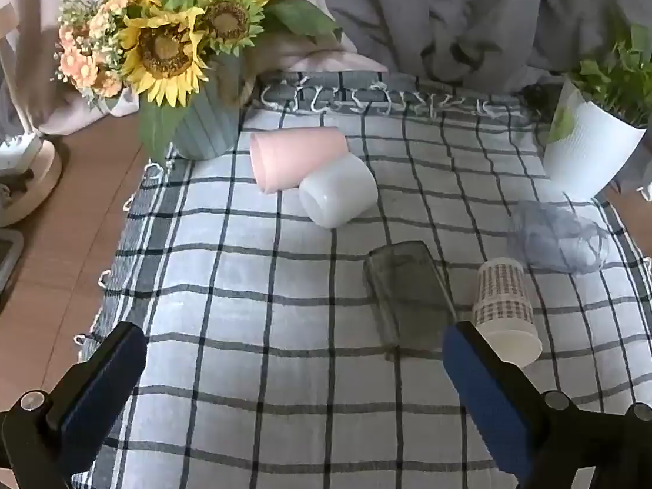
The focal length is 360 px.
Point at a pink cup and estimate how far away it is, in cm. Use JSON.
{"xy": [286, 155], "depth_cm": 39.6}
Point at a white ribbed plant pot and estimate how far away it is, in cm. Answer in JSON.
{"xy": [593, 145], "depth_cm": 34.6}
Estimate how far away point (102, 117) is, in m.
0.60
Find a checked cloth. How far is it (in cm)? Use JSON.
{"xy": [270, 445], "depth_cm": 26.0}
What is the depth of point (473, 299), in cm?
33.8
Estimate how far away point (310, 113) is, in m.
0.55
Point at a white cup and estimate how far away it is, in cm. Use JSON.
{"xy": [338, 190], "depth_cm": 36.7}
